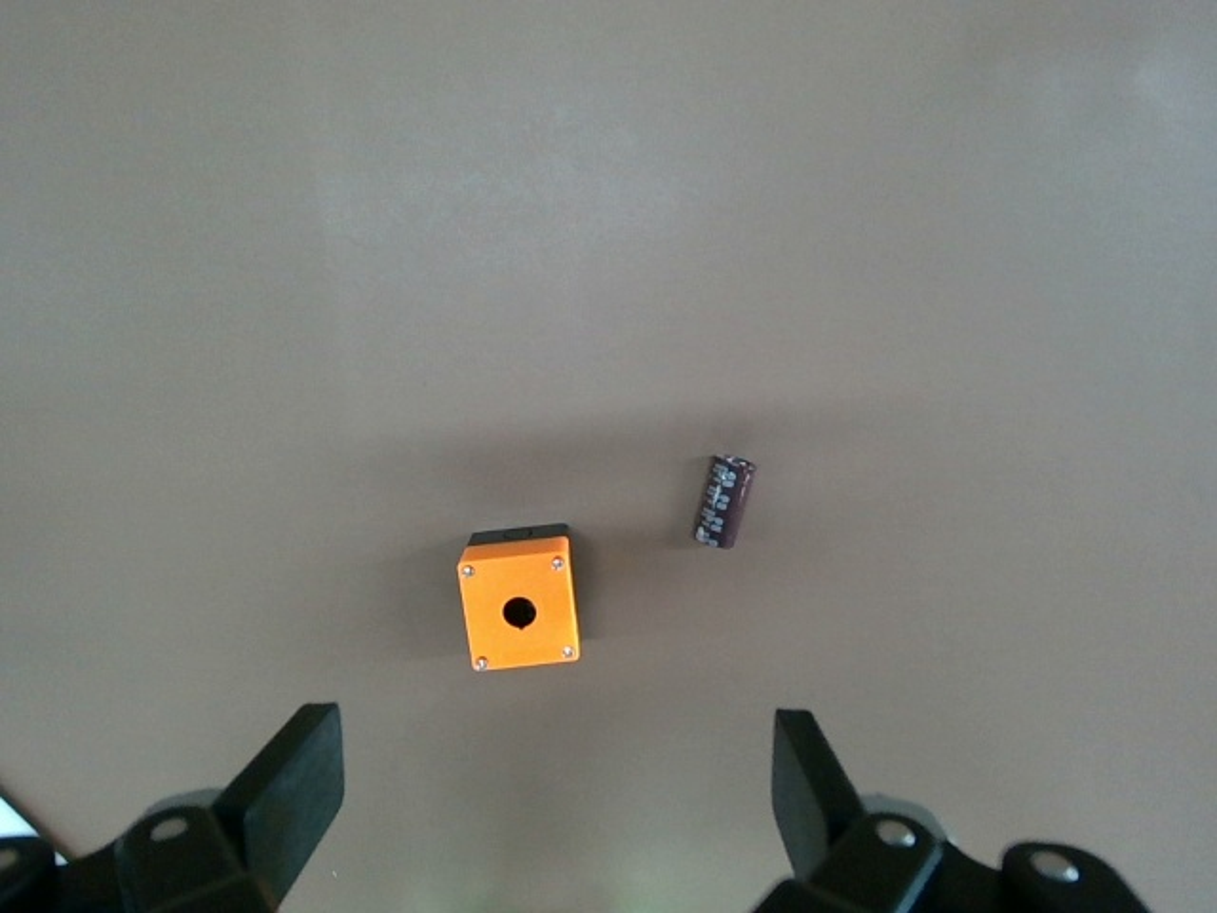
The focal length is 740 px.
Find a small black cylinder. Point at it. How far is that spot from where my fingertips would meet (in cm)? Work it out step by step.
Where the fingertips would meet: pixel (564, 727), depth ≈ 16.4 cm
Small black cylinder: pixel (723, 499), depth ≈ 51.4 cm
Forward = object depth − fingertip depth = 51.4 − 16.4 = 35.0 cm
Right of the fingertips ≈ 8.8 cm
Down from the fingertips ≈ -3.2 cm
Straight-line distance = √(forward² + right² + down²) = √(35.0² + 8.8² + (-3.2)²) = 36.2 cm
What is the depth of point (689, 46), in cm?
46.9
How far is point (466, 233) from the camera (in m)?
0.488
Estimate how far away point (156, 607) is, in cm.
53.6
